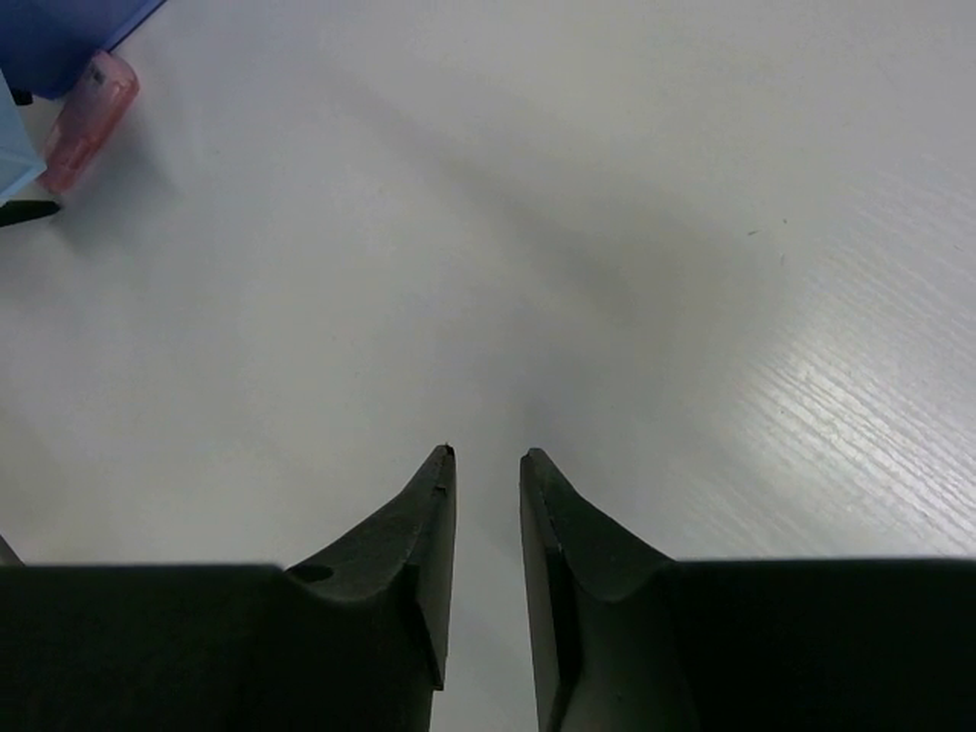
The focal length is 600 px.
Right now, the pink container at pixel (107,87) is 30.4cm from the gripper tips.
To line the gripper up with the blue container at pixel (49,37), it needs to move 21.7cm to the left.
Projected onto the approach axis, the distance from the fingertips to the blue container at pixel (49,37) comes to 23.9cm.
